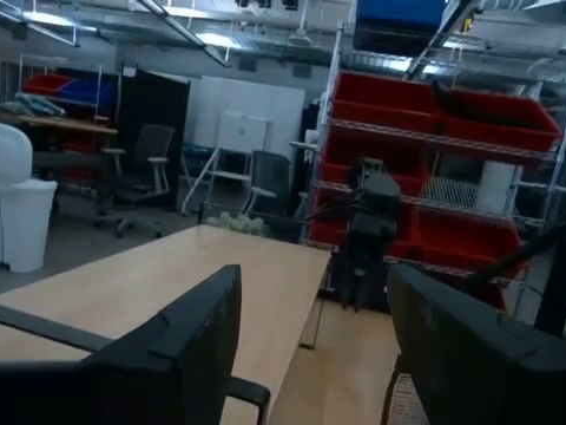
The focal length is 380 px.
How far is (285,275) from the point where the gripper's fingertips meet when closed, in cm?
28.6

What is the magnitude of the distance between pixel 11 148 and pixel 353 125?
6.797 feet

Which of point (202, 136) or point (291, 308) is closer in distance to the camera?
point (291, 308)

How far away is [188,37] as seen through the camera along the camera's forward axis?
411.6cm

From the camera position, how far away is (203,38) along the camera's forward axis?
4.19m

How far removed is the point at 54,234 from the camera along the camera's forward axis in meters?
3.12

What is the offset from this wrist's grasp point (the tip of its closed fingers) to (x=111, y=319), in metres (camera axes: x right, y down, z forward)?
(-0.120, 0.049, 0.134)

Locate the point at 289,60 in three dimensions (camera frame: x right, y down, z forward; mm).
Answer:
(69, -1656, 4183)

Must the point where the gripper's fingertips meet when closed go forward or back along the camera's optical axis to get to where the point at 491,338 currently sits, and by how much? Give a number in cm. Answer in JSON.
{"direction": "back", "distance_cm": 4.5}

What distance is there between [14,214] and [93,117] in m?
1.83

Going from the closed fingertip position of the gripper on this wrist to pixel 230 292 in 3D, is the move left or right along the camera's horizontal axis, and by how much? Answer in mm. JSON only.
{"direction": "left", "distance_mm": 22}

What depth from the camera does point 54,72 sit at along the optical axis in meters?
4.39

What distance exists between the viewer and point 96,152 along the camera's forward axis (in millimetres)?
3572

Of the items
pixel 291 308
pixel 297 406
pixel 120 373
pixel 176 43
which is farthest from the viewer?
pixel 176 43

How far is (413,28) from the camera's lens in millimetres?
1746

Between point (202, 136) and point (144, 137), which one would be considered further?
point (202, 136)

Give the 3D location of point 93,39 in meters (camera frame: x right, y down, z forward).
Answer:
(-2.177, -1.985, 4.361)

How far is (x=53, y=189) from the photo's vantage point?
262.8 centimetres

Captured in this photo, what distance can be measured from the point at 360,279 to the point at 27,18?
5.35 m

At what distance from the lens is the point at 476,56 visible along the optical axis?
3.55 meters

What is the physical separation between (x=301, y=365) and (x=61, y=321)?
34.6cm

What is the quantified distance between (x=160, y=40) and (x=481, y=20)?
3295 mm

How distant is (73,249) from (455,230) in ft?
8.72

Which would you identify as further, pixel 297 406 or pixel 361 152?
pixel 361 152

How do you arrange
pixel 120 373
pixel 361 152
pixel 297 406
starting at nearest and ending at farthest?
pixel 120 373 → pixel 297 406 → pixel 361 152

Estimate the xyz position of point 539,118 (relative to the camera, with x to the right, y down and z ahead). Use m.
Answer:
(1.256, -0.459, 1.860)

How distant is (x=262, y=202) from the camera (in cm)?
344.1
